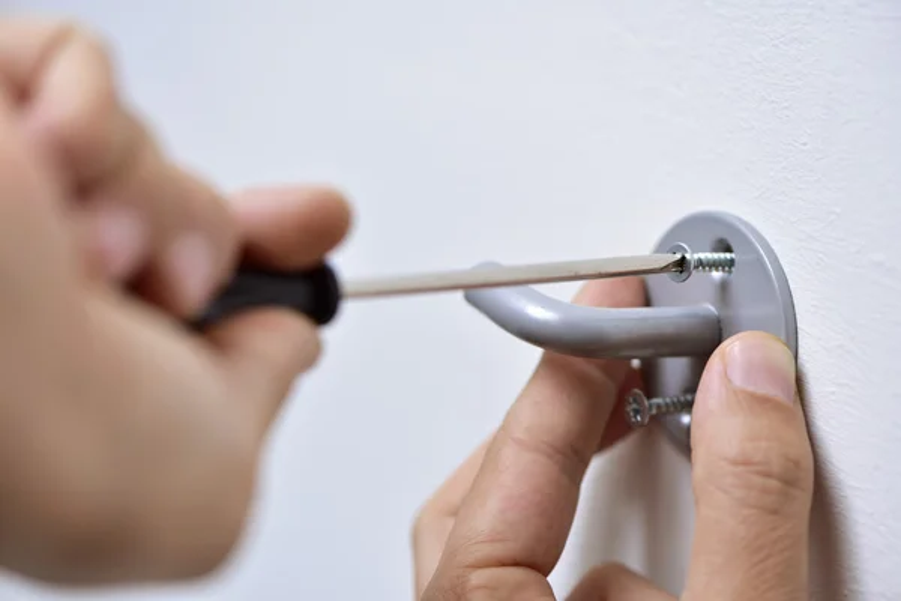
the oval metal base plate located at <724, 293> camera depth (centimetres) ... 27
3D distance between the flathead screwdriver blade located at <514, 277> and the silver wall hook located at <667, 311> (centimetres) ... 4
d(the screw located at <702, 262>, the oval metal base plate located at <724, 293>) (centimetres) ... 1
